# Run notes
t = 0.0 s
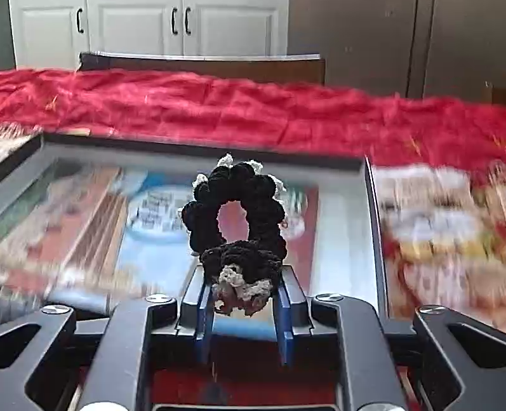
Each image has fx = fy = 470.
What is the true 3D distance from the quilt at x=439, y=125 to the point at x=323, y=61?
26.8 centimeters
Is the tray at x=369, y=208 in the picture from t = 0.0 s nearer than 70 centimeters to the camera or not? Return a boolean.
true
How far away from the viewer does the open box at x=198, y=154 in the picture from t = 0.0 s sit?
42.5 centimeters
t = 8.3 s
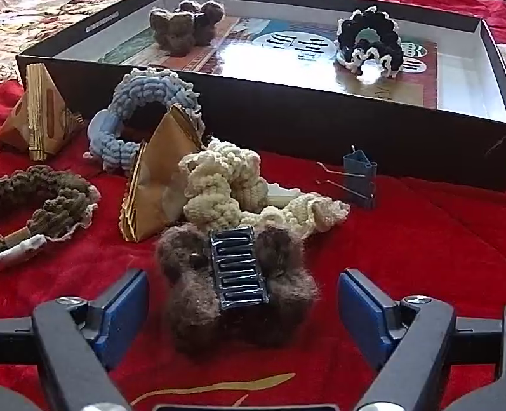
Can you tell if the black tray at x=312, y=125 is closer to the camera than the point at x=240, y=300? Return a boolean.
false
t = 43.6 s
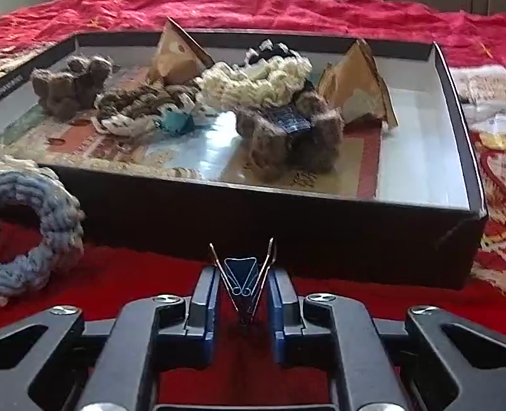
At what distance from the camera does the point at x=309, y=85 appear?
27.4 centimeters
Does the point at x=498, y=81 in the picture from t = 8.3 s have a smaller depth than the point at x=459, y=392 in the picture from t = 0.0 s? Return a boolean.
false
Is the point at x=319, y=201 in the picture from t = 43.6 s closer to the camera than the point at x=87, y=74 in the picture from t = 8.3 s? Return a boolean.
true
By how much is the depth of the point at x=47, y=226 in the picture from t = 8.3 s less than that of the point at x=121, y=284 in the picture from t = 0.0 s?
11.5 centimeters
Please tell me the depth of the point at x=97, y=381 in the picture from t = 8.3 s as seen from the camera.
6.6 centimeters
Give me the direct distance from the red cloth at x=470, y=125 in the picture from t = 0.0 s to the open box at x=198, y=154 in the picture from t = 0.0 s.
36.8 centimeters
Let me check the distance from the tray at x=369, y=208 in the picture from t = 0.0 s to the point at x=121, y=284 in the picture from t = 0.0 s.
19.1 centimeters
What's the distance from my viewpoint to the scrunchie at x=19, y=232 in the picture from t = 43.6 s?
22.3 centimeters
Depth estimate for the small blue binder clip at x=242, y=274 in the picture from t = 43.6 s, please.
13.8 centimeters
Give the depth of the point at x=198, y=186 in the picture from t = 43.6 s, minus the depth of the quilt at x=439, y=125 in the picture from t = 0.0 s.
-37.6 centimeters
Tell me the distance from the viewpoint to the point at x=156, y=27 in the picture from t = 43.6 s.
52.3 centimeters
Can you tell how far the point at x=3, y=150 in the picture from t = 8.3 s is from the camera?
26.3 centimeters
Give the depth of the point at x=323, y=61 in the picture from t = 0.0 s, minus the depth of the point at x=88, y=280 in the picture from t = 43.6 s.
55.4 centimeters
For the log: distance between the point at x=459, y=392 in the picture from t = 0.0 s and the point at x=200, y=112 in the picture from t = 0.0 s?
53.2 centimeters
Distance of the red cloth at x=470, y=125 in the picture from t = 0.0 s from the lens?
56.6 centimeters
